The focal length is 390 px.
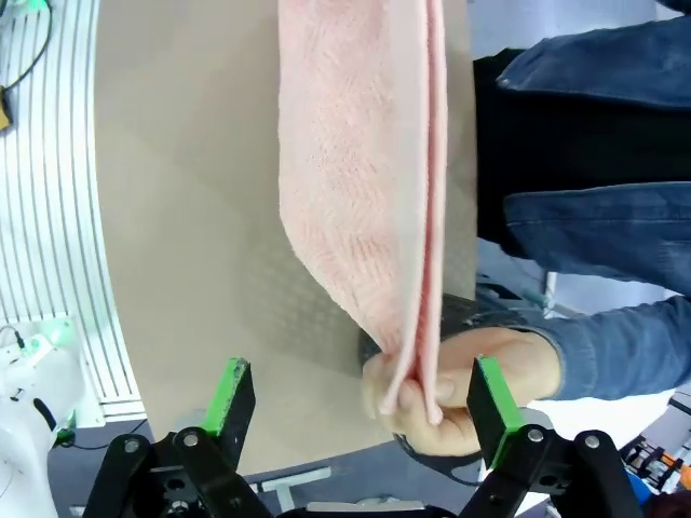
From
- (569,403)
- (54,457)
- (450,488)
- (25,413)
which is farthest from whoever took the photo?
(450,488)

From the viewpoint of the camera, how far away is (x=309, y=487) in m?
1.791

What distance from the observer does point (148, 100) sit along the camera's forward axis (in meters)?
0.450

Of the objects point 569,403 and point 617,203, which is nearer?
point 617,203

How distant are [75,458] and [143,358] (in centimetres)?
143.5

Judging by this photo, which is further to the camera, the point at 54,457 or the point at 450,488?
the point at 450,488

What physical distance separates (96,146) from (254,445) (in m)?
0.536

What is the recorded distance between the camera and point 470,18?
1.470 meters

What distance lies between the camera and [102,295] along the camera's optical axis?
0.607 meters

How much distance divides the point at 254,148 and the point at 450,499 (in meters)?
2.489

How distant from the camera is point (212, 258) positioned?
52.7cm

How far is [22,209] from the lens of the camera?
0.525m

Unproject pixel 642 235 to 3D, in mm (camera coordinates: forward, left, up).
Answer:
(388, -371, 37)

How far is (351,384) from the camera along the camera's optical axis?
64.4 cm

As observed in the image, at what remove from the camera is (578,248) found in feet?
1.633

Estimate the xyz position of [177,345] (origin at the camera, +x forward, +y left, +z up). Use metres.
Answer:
(0.535, 0.252, -0.120)

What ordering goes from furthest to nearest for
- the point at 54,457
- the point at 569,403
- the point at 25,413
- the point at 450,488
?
the point at 450,488
the point at 54,457
the point at 569,403
the point at 25,413

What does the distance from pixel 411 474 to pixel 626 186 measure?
2.062m

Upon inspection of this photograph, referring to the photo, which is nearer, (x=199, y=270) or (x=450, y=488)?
(x=199, y=270)

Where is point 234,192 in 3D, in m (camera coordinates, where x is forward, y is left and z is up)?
(0.518, 0.155, 0.100)

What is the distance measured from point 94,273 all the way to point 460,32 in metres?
0.765

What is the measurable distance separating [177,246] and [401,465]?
1.915 meters

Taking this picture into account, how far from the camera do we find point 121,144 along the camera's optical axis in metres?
0.451
